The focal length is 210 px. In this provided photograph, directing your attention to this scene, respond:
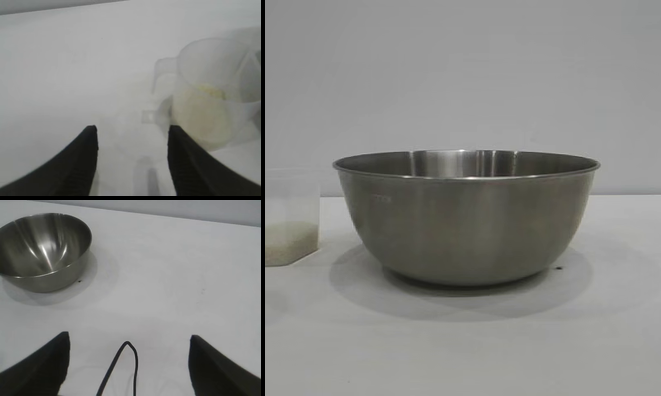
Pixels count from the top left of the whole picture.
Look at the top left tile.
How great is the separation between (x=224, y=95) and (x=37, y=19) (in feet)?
1.024

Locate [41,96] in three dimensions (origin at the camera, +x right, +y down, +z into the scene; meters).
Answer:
(-0.103, 0.005, 0.238)

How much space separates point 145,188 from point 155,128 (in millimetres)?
58

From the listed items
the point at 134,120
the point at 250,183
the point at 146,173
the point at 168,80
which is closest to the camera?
the point at 250,183

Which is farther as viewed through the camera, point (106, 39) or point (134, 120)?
point (106, 39)

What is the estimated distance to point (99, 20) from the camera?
352 mm

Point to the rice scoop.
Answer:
(207,102)

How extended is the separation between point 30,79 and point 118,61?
110 mm

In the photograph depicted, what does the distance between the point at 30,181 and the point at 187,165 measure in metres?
0.059

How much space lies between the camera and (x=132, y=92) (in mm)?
243

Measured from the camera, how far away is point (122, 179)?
0.176 metres

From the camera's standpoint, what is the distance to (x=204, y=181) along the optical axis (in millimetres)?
69

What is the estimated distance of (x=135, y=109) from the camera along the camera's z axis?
22.6cm

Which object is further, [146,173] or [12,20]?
[12,20]

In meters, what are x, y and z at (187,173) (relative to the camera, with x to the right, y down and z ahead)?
(0.022, 0.034, 0.088)

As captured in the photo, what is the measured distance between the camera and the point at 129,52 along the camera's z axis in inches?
11.54

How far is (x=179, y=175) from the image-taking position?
0.099 metres

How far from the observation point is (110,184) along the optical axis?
0.174 metres
